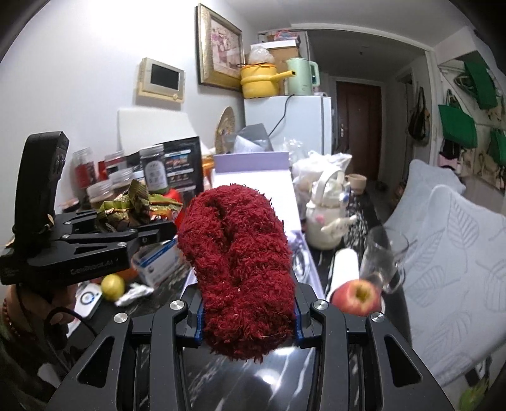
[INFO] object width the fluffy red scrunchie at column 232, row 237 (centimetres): 4.6
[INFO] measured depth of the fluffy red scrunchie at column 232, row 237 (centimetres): 9.8
